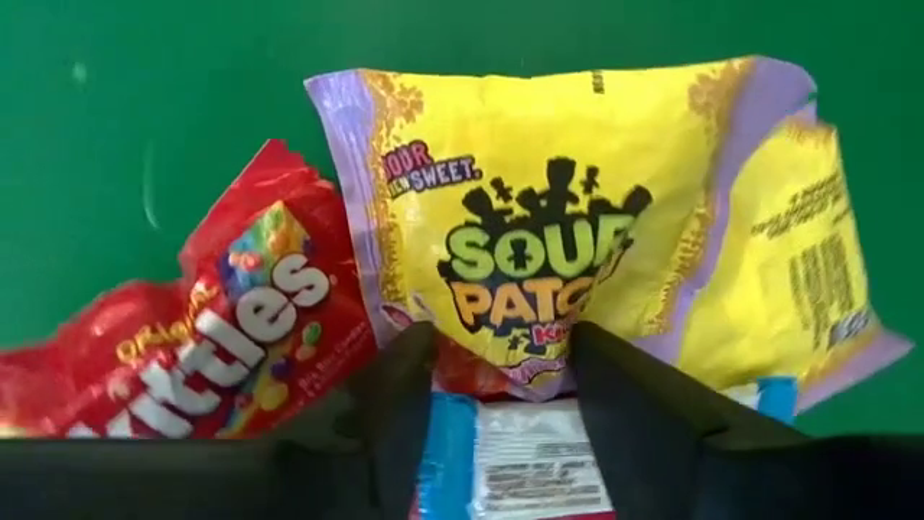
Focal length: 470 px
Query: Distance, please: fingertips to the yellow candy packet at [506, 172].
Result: About 4.3 cm straight-line.
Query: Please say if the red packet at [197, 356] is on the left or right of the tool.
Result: My answer: left.
